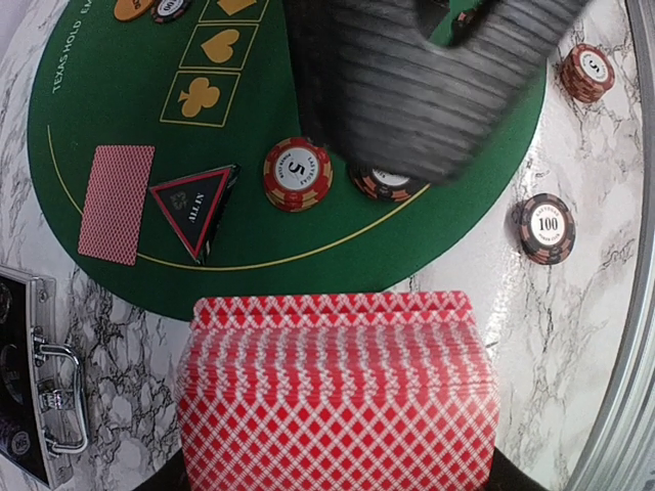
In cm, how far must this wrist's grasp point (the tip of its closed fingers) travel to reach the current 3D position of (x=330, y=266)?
12.4

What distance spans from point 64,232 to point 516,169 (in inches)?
13.63

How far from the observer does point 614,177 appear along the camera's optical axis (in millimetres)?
194

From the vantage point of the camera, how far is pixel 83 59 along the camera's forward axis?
0.762ft

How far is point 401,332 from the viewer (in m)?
0.066

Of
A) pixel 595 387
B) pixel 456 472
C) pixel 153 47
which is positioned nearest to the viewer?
pixel 456 472

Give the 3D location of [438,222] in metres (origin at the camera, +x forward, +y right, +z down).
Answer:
(0.203, 0.064, -0.018)

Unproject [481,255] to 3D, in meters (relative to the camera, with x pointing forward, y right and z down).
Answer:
(0.203, 0.092, 0.002)

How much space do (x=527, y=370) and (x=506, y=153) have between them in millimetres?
145

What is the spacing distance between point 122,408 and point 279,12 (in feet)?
1.090

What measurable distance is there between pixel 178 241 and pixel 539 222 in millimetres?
234

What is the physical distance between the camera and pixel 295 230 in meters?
0.211

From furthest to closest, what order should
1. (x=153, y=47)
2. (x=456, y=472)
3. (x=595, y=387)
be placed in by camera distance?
(x=153, y=47)
(x=595, y=387)
(x=456, y=472)

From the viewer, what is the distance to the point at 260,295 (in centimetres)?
21.2

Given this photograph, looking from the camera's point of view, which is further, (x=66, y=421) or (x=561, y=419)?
(x=66, y=421)

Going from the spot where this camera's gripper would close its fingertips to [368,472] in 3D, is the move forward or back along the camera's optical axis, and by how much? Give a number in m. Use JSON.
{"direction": "back", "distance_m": 0.037}

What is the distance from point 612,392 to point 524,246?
14.6 centimetres

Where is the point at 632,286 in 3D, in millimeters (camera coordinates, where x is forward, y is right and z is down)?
(191, 224, 26)

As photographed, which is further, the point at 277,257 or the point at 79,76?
the point at 79,76

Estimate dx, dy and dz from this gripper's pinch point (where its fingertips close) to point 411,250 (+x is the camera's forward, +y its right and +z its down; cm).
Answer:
(11.1, 4.6, -5.5)

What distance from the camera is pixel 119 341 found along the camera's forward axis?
223mm

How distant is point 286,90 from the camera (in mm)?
213

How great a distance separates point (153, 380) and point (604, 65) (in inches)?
15.98

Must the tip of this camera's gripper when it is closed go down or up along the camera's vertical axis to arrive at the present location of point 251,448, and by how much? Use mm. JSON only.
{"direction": "up", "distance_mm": 16}

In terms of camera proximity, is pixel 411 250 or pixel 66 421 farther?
pixel 66 421

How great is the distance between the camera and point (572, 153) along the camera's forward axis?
19.7cm

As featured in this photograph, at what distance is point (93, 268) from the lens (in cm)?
22.4
